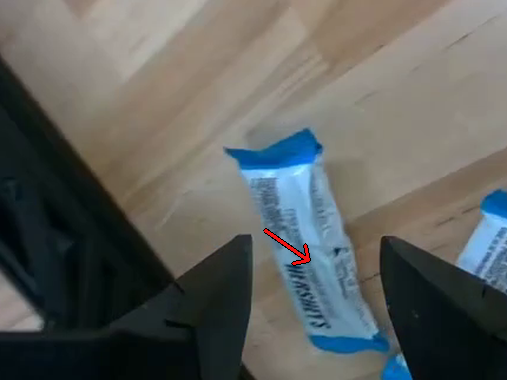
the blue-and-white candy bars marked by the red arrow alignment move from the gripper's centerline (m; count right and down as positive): (-0.001, 0.016)
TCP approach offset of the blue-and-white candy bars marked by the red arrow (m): 0.021
